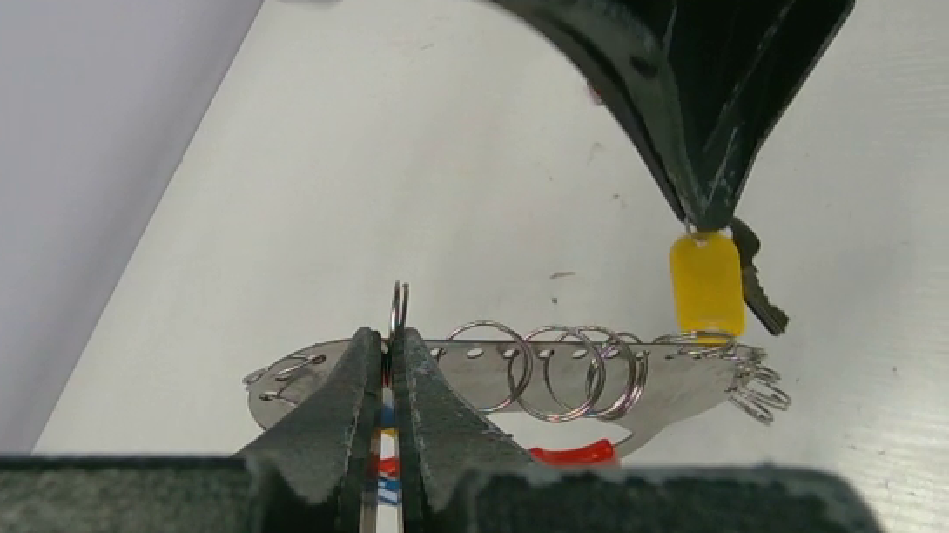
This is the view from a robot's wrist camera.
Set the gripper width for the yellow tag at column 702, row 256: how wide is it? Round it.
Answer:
2 centimetres.
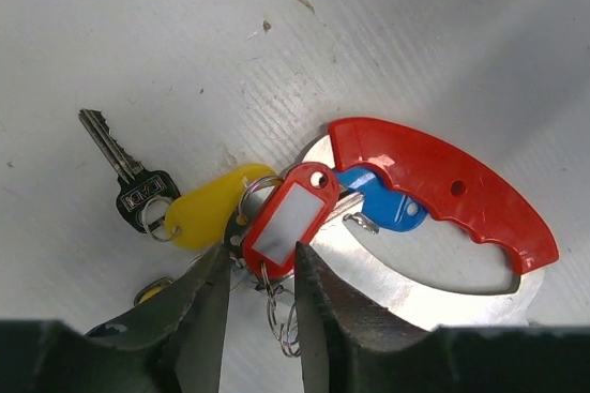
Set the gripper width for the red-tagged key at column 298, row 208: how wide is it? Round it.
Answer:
2 centimetres.
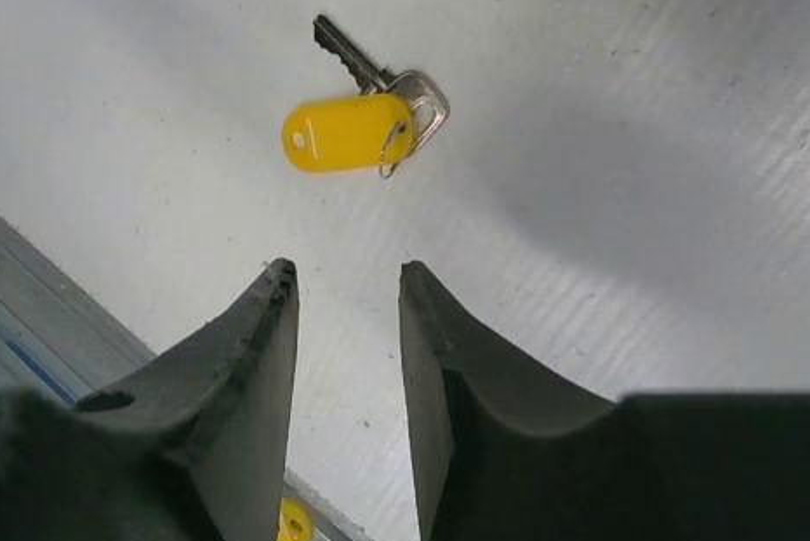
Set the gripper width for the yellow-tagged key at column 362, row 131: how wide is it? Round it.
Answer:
2 centimetres.
